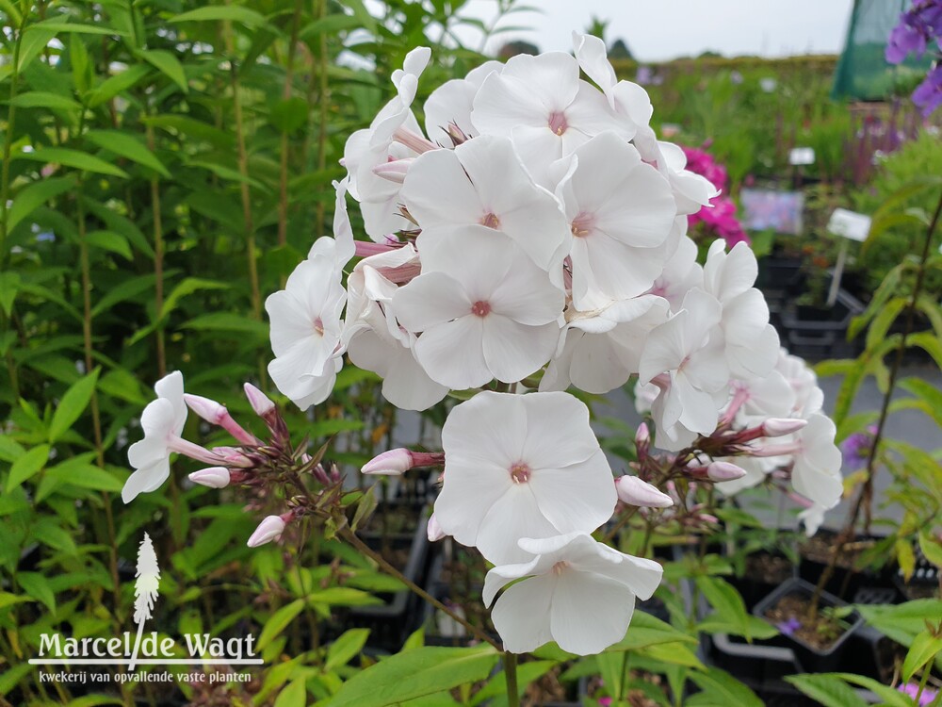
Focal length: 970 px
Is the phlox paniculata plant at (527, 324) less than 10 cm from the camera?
Nope
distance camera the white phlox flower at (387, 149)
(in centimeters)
19.8 cm
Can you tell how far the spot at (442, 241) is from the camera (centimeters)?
18.3 cm
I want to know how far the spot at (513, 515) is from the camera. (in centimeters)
18.5 cm
